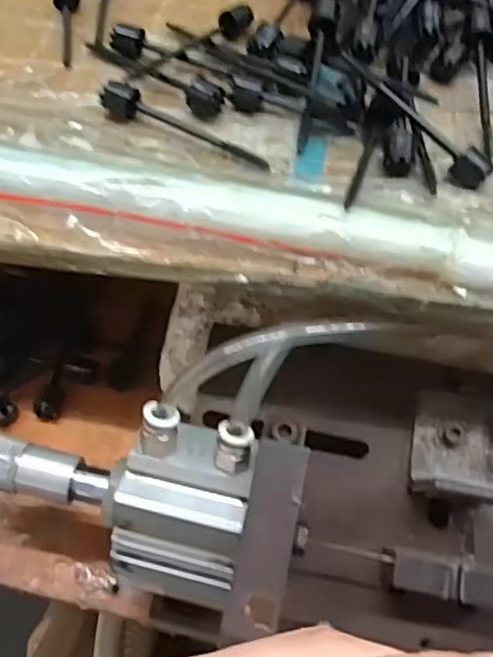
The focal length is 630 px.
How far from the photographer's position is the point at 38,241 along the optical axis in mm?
262

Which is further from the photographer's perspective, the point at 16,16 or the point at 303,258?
the point at 16,16

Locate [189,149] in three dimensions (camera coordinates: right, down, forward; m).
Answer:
(-0.027, -0.084, 0.288)

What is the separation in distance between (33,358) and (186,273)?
15.8 cm

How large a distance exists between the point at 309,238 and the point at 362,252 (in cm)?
2.1

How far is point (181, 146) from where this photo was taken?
28.9 centimetres

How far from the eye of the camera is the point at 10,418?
359mm

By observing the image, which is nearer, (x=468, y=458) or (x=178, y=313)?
(x=468, y=458)

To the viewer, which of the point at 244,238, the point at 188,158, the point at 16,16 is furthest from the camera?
the point at 16,16

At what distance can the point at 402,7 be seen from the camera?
30.6cm

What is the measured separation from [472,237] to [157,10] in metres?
0.221

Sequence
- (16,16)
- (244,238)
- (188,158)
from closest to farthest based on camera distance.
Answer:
(244,238) < (188,158) < (16,16)

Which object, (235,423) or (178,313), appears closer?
(235,423)

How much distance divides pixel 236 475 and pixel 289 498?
0.025 m

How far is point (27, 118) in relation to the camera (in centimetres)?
29.0

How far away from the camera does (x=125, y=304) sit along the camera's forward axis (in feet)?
1.309

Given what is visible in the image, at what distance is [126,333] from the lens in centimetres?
39.1

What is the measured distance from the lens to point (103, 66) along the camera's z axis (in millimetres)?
317

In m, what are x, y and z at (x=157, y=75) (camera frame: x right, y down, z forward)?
(-0.044, -0.125, 0.302)

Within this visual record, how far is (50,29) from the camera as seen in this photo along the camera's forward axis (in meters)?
0.335

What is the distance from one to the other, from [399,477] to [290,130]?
0.174 m

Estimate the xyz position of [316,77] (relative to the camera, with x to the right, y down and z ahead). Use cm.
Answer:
(3.4, -12.1, 29.7)

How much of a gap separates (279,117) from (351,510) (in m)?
0.193
